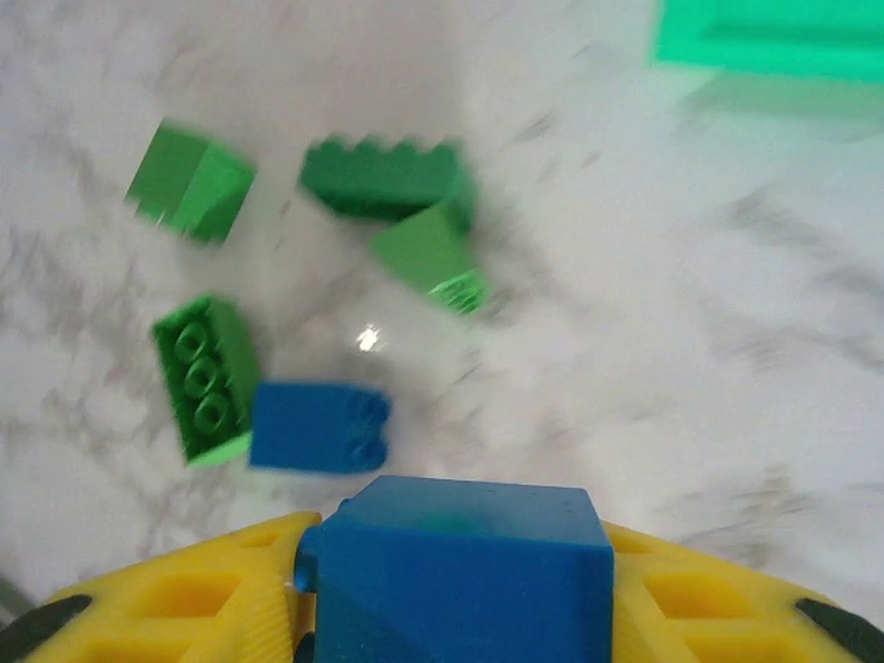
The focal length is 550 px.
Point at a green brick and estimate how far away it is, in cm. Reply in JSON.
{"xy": [424, 249], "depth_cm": 18.9}
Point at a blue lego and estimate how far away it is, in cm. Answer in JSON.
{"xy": [428, 569], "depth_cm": 7.0}
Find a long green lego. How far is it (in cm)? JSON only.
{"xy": [203, 344], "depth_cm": 22.1}
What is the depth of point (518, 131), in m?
0.22
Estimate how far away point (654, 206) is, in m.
0.20
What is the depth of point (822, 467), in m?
0.17
